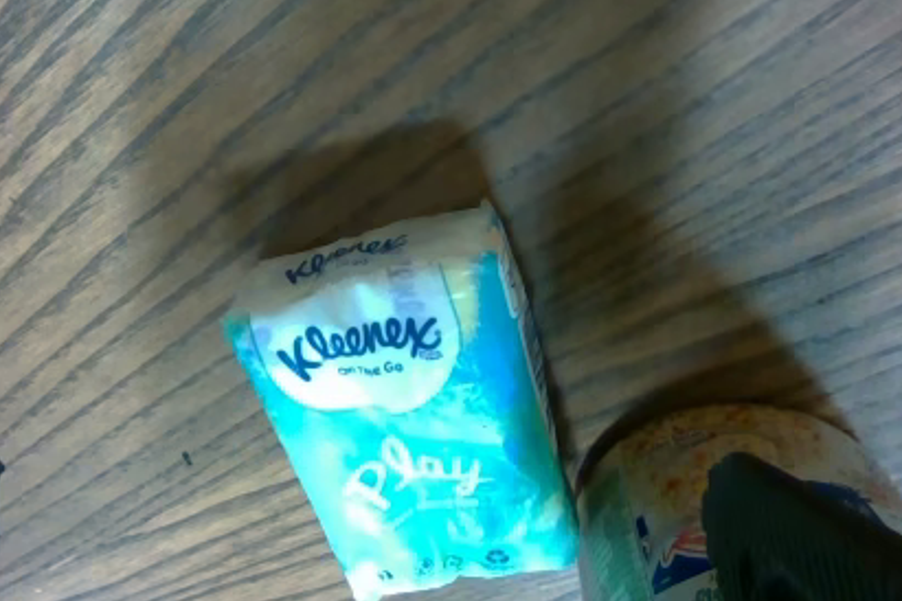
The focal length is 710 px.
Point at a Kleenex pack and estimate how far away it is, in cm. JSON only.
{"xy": [380, 325], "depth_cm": 12.4}
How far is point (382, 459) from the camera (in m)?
0.135
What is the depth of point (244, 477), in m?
0.180
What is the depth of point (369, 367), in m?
0.127
